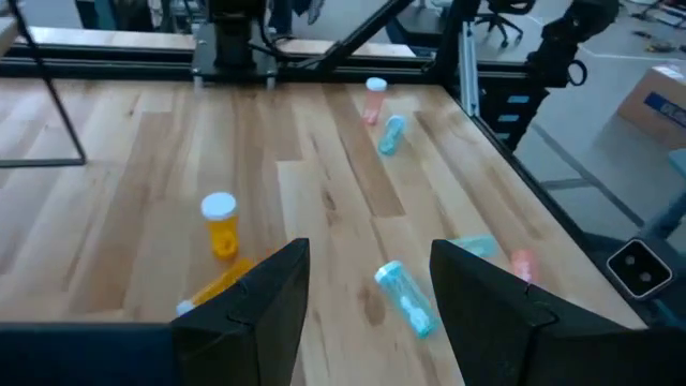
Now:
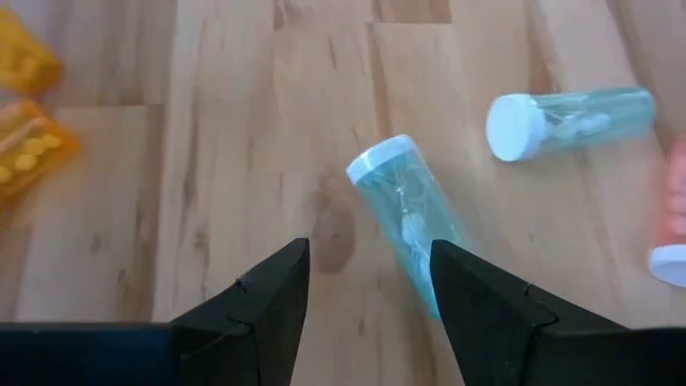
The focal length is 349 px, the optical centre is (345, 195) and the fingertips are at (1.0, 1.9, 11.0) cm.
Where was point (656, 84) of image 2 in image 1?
[500, 231]
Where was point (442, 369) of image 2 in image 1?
[440, 372]
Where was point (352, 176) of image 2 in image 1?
[377, 278]
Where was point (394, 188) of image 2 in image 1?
[396, 282]
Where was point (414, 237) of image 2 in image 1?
[407, 305]
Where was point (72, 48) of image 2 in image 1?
[240, 238]
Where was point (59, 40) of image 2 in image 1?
[237, 236]
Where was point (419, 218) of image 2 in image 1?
[408, 296]
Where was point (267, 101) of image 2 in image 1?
[332, 254]
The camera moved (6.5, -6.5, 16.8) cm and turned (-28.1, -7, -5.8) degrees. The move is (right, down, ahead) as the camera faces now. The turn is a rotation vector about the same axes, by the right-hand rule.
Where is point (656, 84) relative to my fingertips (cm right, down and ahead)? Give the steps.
Same point in image 1: (500, 231)
Lens distortion: small
With the camera's turn undone = (500, 231) rotated by (28.1, 7, 5.8) degrees = (571, 70)
Shift in x = 571 - 656 = -85 px
Pixels from centre = 571 - 345 = 226 px
Depth = (focal length * move right - pixels from centre * move ahead) / shift = (349 * 6.5 - 226 * 16.8) / (-85) = (2268.5 - 3796.8) / (-85) = -1528.3 / (-85) = 18.0 cm
Right of the camera ≈ 16.3 cm
Down from the camera ≈ -5.8 cm
From the fingertips = (right, down, depth) - fingertips = (16.3, -5.8, 18.0) - (1.0, 1.9, 11.0) = (15.3, -7.7, 7.0) cm
Is that point where the fingertips would close? no
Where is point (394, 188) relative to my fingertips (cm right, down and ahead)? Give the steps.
Same point in image 1: (396, 282)
Lens distortion: small
With the camera's turn undone = (396, 282) rotated by (28.1, 7, 5.8) degrees = (441, 115)
Shift in y = 115 - 188 = -73 px
Pixels from centre = 115 - 195 = -80 px
Depth = (focal length * move down - pixels from centre * move ahead) / shift = (349 * (-6.5) - (-80) * 16.8) / (-73) = (-2268.5 - (-1344)) / (-73) = -924.5 / (-73) = 12.7 cm
Right of the camera = (x - centre x) * depth / focal length = (394 - 345) * 12.7 / 349 = 1.8 cm
Down from the camera = (y - centre y) * depth / focal length = (188 - 195) * 12.7 / 349 = -0.3 cm
From the fingertips = (right, down, depth) - fingertips = (1.8, -0.3, 12.7) - (1.0, 1.9, 11.0) = (0.8, -2.2, 1.7) cm
Is that point where the fingertips would close? no
